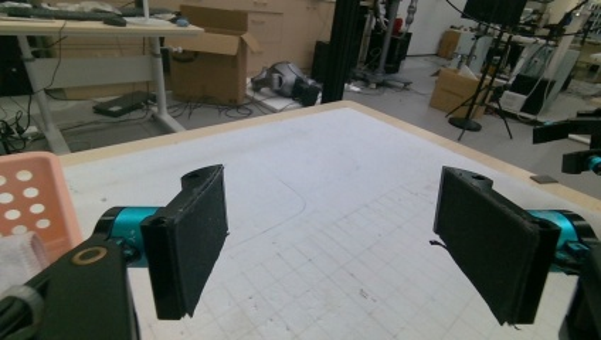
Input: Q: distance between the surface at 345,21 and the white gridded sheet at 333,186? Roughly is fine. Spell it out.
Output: one hundred nineteen centimetres
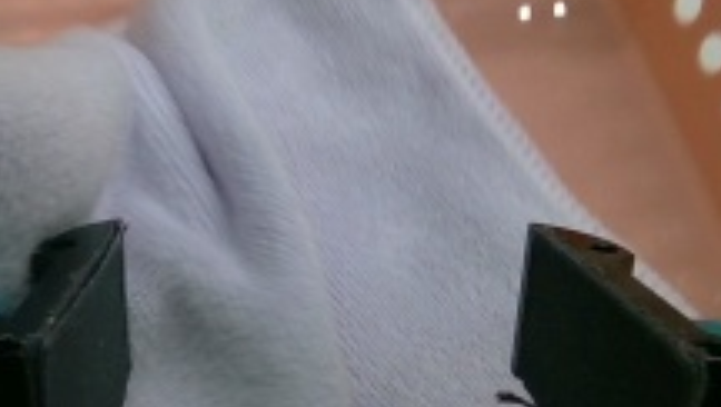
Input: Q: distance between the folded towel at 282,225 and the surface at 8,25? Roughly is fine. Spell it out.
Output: nine centimetres
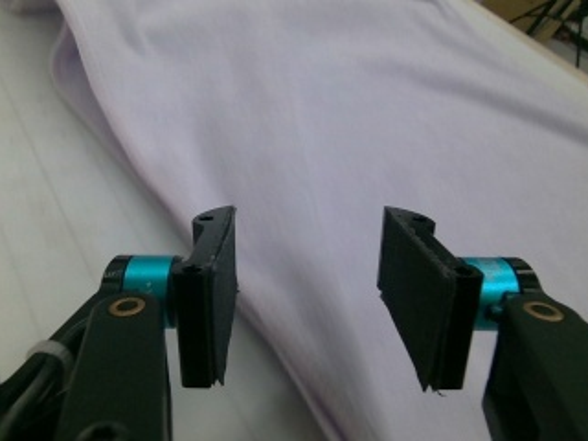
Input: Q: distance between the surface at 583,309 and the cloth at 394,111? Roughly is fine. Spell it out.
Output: fifteen centimetres
